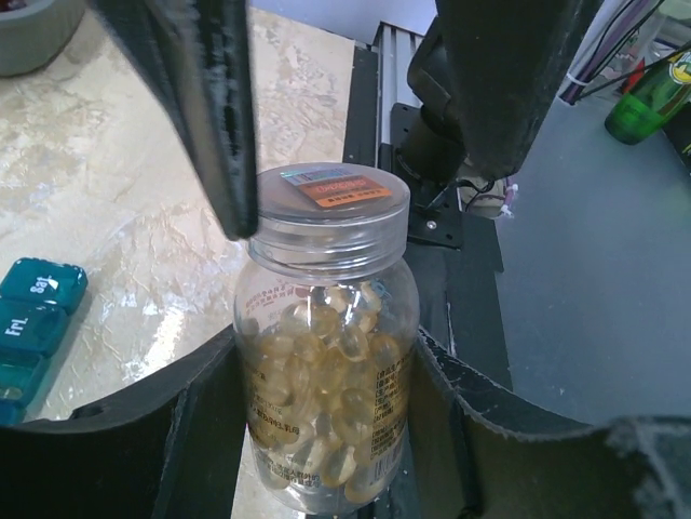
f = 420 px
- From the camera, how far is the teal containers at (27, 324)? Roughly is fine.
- 0.24m
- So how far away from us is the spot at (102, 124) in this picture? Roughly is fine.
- 0.36m
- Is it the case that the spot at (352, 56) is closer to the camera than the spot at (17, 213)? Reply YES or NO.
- NO
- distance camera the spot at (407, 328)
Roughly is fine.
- 0.11m
